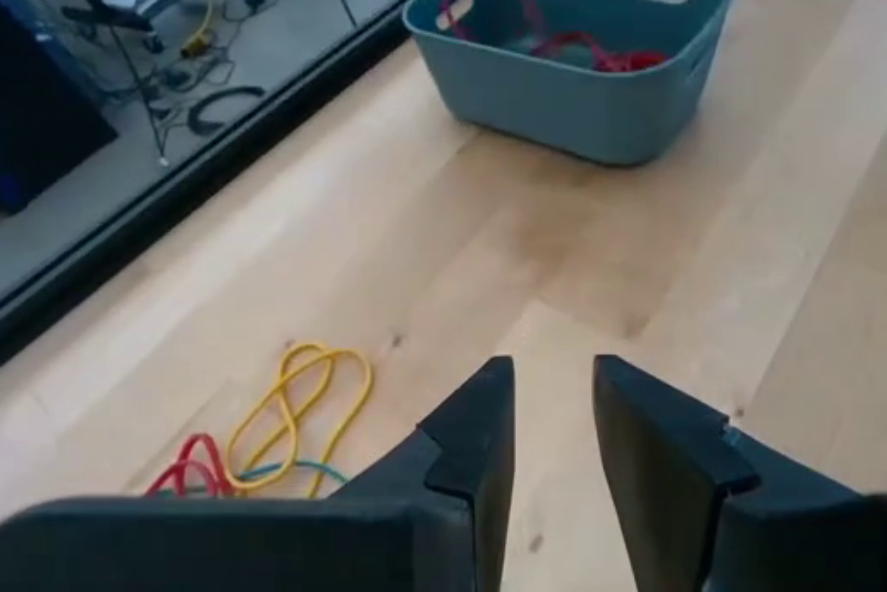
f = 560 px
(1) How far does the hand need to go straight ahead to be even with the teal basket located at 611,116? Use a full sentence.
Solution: The forward distance from the fingertips along the gripper's pointing direction to the teal basket located at 611,116 is 0.164 metres.
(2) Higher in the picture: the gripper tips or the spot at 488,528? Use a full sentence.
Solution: In the picture, the gripper tips appear higher than the spot at 488,528.
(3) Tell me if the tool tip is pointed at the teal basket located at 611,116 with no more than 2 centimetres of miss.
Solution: no
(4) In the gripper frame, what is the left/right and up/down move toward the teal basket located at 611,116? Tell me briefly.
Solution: It's 0.039 metres to the right and 0.044 metres up.
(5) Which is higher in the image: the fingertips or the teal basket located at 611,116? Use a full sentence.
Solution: The teal basket located at 611,116 is higher in the image.
